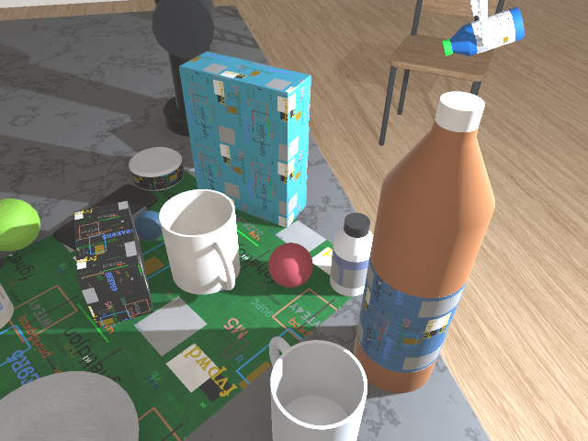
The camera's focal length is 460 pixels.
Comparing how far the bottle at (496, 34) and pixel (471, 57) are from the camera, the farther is pixel (471, 57).
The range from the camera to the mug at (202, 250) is 534 millimeters.
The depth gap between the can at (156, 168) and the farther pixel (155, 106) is 235 millimeters.
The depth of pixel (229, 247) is 559 millimeters.
